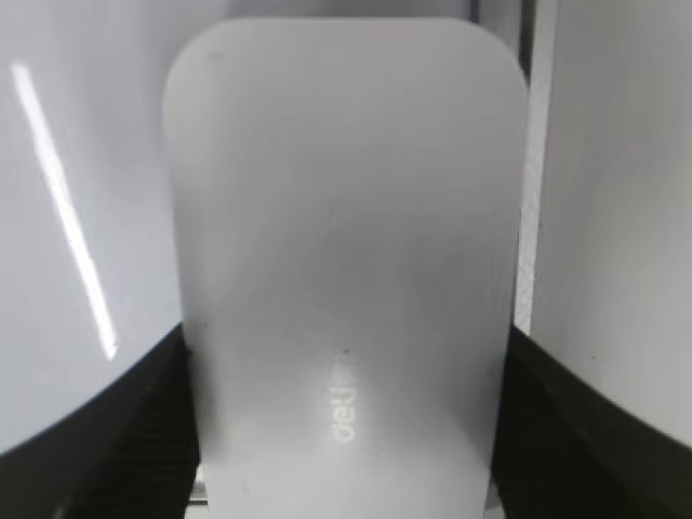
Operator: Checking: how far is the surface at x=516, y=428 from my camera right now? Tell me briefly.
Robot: Somewhere near 0.094 meters.
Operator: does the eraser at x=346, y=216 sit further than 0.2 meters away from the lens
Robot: nope
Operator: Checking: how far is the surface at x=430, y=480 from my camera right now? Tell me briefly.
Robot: Looks like 0.110 meters.
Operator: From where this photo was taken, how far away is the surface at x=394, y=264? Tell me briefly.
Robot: 0.093 meters from the camera.
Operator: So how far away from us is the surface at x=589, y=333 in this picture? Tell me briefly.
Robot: Around 0.164 meters.
